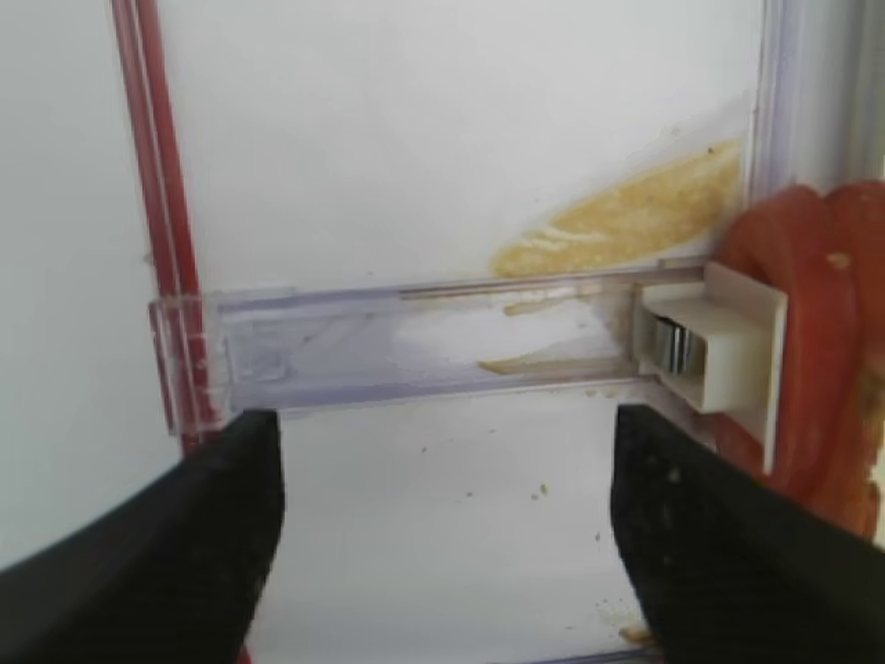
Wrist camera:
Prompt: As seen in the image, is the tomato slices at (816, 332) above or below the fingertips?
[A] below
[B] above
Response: [B]

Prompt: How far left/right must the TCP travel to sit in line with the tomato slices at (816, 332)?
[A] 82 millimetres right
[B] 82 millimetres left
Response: [A]

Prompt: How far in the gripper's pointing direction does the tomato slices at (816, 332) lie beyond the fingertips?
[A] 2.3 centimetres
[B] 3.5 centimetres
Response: [B]

